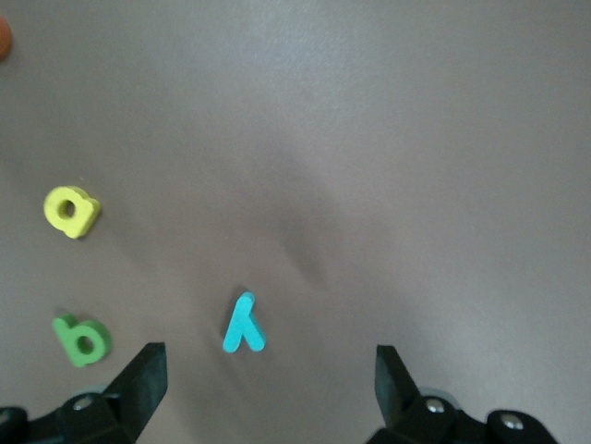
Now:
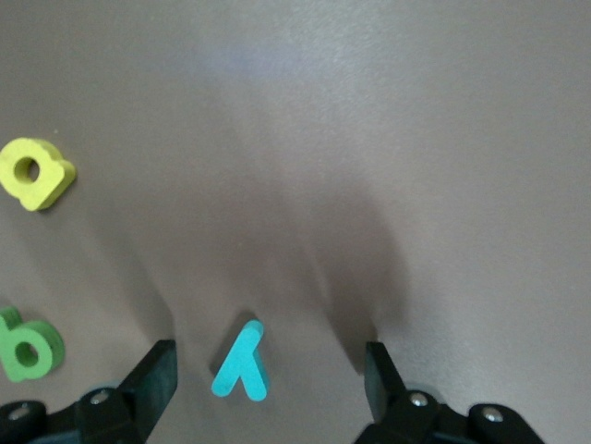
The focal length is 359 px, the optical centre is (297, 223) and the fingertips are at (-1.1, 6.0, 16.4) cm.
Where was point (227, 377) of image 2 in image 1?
[233, 337]
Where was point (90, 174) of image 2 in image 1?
[111, 205]
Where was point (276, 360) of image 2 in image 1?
[269, 318]
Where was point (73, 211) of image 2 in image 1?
[102, 234]
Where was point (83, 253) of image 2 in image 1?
[114, 264]
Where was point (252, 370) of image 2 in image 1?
[251, 328]
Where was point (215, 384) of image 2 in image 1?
[225, 343]
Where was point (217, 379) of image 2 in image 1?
[226, 340]
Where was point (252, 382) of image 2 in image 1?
[252, 337]
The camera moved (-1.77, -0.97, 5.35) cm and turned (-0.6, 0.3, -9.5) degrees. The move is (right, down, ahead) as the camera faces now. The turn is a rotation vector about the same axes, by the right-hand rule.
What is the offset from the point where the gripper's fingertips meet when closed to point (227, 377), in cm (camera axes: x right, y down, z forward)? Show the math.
Match in image 1: (233, 337)
Lens distortion: small
Corrected for the turn = (233, 337) rotated by (0.6, -0.3, 9.5) degrees = (214, 321)
Parallax in y = 321 - 377 = -56 px
Pixels from centre = 321 - 223 = 98 px
Depth = (focal length * move down - pixels from centre * move ahead) / parallax = (359 * (-0.97) - 98 * 5.35) / (-56) = (-348.23 - 524.3) / (-56) = -872.53 / (-56) = 15.6 cm
Right of the camera = (x - centre x) * depth / focal length = (227 - 297) * 15.6 / 359 = -3.0 cm
Down from the camera = (y - centre y) * depth / focal length = (377 - 223) * 15.6 / 359 = 6.7 cm
Offset = (right, down, depth) - fingertips = (-3.0, 6.7, 15.6) - (-1.1, 6.0, 16.4) = (-1.9, 0.7, -0.8) cm
Between the fingers? maybe
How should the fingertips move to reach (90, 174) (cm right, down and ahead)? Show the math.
Match in image 1: (111, 205)
Lens distortion: small
Corrected for the turn = (111, 205) rotated by (0.6, -0.3, 9.5) degrees = (114, 170)
Parallax in x = 114 - 90 = 24 px
Pixels from centre = 114 - 297 = -183 px
Depth = (focal length * move right - pixels from centre * move ahead) / parallax = (359 * (-1.77) - (-183) * 5.35) / 24 = (-635.43 - (-979.05)) / 24 = 343.62 / 24 = 14.3 cm
Right of the camera: about -8.4 cm
Down from the camera: about -2.0 cm
Offset = (right, down, depth) - fingertips = (-8.4, -2.0, 14.3) - (-1.1, 6.0, 16.4) = (-7.3, -8.0, -2.1) cm
Between the fingers? no
